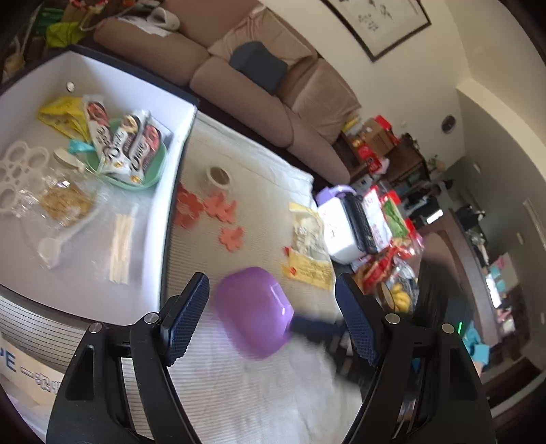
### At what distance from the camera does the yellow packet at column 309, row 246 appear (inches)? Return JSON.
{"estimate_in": 19.1}

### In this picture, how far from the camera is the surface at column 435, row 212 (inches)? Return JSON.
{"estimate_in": 103.6}

